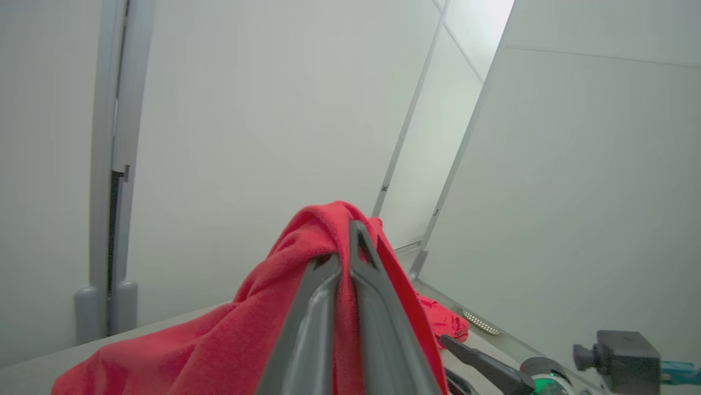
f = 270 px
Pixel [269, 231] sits 607 mm from the camera.
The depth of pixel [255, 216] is 588 mm.
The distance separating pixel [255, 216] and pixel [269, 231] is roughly 46 mm.
